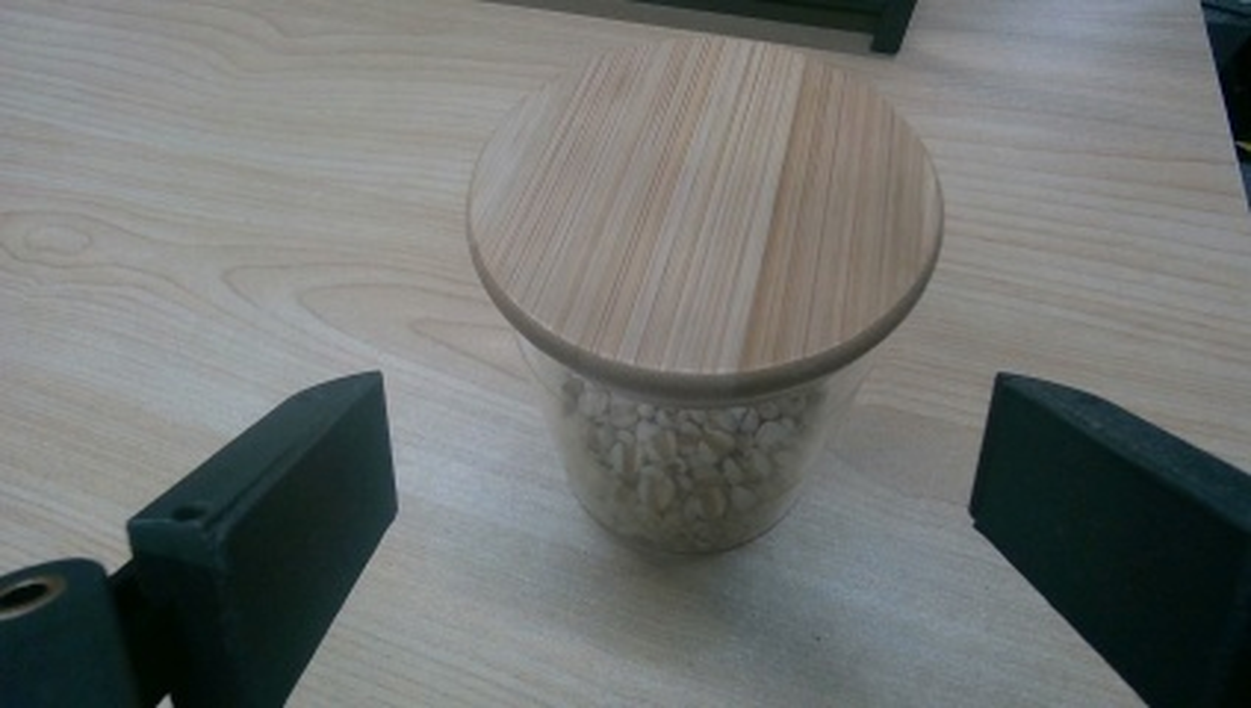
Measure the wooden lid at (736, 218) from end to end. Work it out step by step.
Actual span: about 6.3 cm
Endpoints: (470, 218), (939, 218)
Apparent span = 939 - 470 = 469 px
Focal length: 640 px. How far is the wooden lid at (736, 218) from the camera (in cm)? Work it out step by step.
Distance = focal length * actual span / apparent span = 640 * 6.3 / 469 = 8.6 cm
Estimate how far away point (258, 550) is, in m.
0.06
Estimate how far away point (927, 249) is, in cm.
8.2
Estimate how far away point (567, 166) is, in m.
0.09
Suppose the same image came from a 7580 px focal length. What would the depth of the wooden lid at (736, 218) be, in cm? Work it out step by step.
Distance = focal length * actual span / apparent span = 7580 * 6.3 / 469 = 101.8 cm
